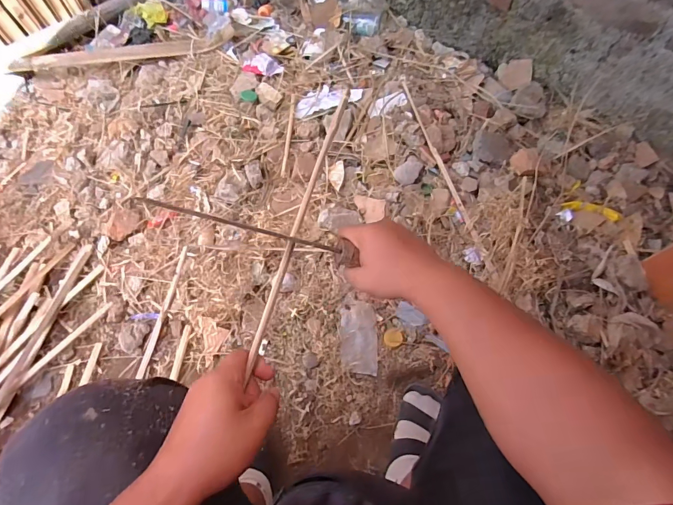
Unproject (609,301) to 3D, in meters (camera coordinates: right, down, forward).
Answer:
(0.557, 0.099, 0.749)

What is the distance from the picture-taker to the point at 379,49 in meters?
1.081

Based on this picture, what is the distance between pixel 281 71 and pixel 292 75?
52 mm

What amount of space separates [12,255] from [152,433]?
0.755m

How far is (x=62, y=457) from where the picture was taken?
31.5 centimetres

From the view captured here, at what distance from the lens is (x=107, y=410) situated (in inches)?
13.52

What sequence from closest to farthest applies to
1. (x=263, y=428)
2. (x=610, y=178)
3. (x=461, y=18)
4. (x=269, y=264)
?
(x=263, y=428) < (x=269, y=264) < (x=610, y=178) < (x=461, y=18)

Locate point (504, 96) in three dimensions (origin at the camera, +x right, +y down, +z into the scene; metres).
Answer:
(0.465, -0.430, 1.022)

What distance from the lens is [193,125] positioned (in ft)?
3.272

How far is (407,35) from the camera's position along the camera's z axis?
1.147 meters

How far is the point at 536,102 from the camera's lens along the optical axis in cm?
96.7

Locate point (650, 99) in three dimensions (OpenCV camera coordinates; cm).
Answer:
(78.0, -38.0, 90.8)

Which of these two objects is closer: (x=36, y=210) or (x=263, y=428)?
(x=263, y=428)

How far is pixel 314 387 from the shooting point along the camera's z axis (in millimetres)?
757

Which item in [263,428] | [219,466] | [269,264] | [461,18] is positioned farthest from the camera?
[461,18]

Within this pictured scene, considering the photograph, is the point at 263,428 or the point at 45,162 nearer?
the point at 263,428

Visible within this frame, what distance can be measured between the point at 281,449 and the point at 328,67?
983 millimetres

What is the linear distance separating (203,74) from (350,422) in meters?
0.967

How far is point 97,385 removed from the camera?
0.368m

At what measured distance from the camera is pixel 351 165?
0.949 meters

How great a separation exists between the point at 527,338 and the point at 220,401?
0.858ft

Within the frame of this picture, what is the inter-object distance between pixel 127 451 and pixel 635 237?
3.322ft

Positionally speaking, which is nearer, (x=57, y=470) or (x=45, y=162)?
(x=57, y=470)
